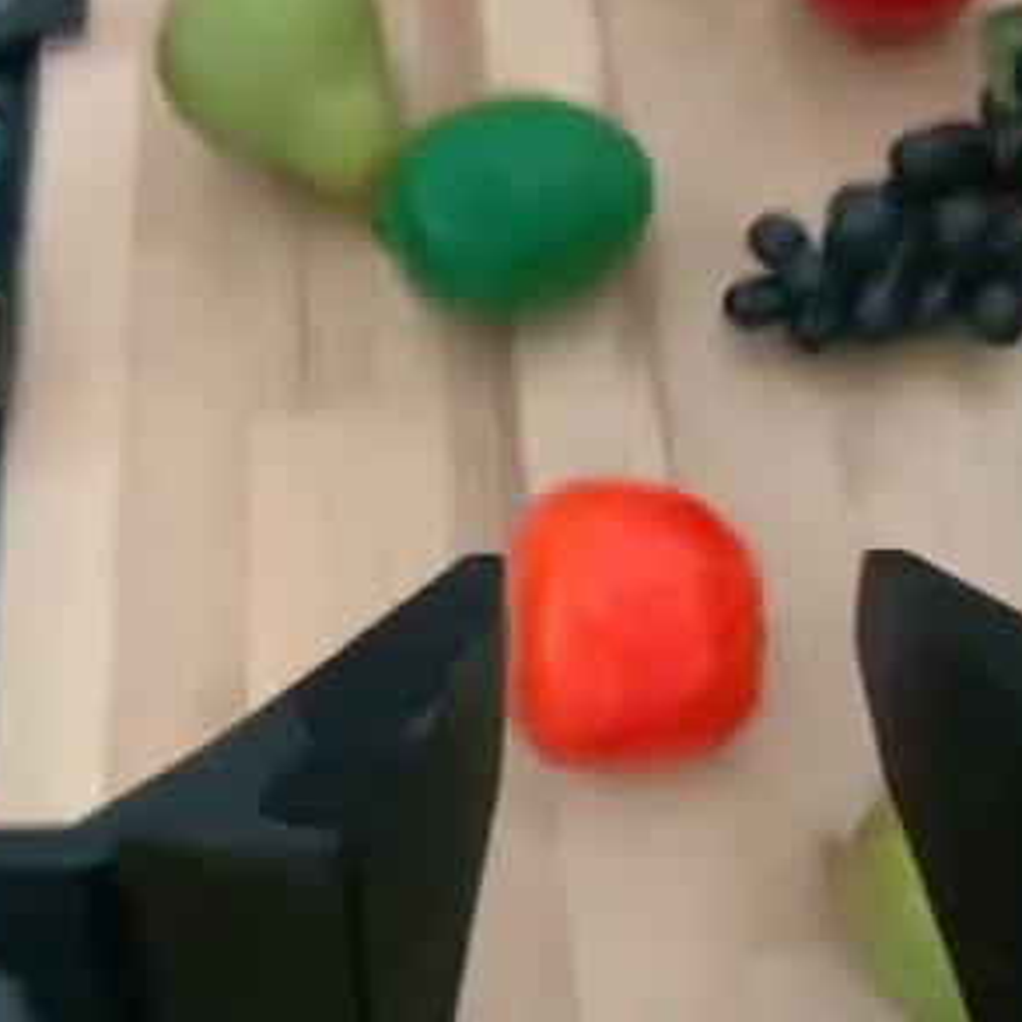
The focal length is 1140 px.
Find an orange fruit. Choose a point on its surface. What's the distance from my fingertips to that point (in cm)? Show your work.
Where the fingertips would meet: pixel (681, 595), depth ≈ 10.9 cm
Orange fruit: pixel (638, 624), depth ≈ 26.6 cm
Ahead = object depth - fingertip depth = 26.6 - 10.9 = 15.7 cm
Right of the fingertips ≈ 0.5 cm
Down from the fingertips ≈ 3.4 cm
Straight-line distance = √(ahead² + right² + down²) = √(15.7² + 0.5² + 3.4²) = 16.1 cm
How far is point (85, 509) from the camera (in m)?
0.379
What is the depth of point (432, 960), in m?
0.078
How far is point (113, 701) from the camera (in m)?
0.352
